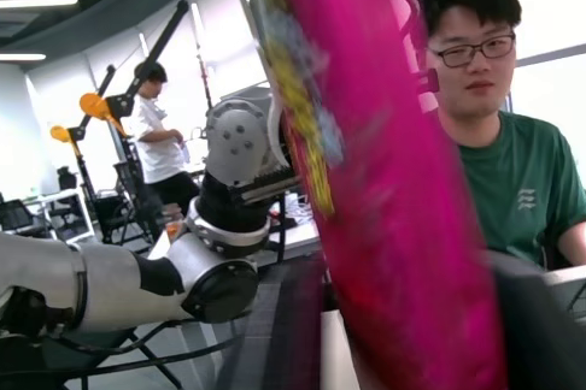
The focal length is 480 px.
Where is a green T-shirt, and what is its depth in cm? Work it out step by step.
Location: (531, 196)
Edges: (500, 128), (549, 247)
Apparent size = sqrt((549 - 500)**2 + (247 - 128)**2) = 129 px
Actual size ~ 25.7 cm
Distance = focal length * actual size / apparent size = 480 * 25.7 / 129 = 95.6 cm
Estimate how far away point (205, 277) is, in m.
0.376
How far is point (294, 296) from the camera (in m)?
0.070
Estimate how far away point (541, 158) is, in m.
0.911
